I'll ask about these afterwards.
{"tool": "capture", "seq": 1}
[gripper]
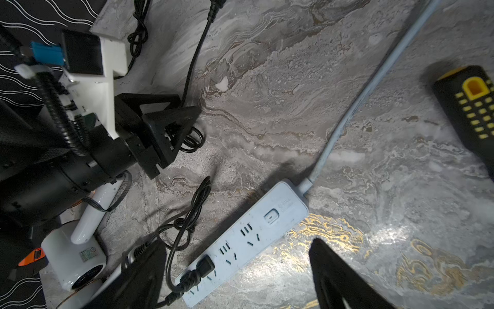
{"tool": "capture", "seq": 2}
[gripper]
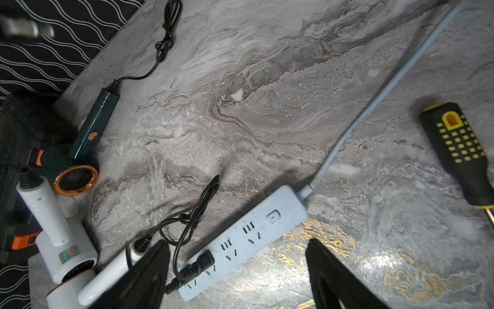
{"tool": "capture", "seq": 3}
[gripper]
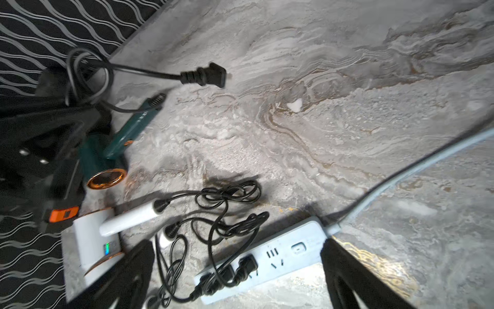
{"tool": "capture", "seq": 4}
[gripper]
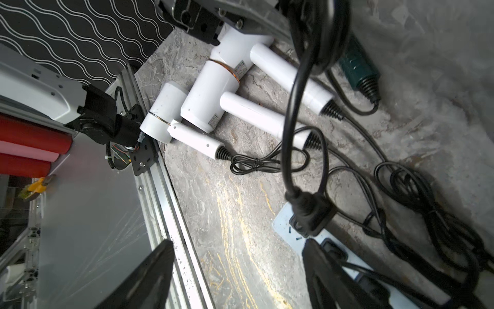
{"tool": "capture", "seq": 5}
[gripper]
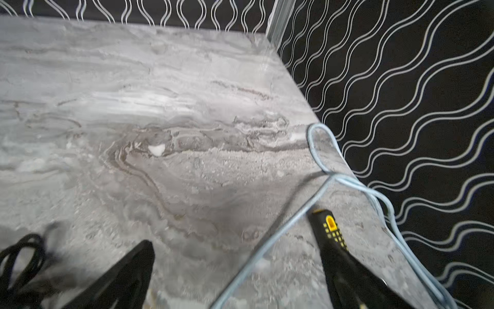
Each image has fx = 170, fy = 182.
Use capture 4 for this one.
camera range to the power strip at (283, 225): 248 millimetres.
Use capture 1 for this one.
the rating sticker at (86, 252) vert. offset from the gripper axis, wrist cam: Down: 241 millimetres.
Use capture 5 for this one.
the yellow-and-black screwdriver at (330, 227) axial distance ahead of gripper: 86 millimetres.
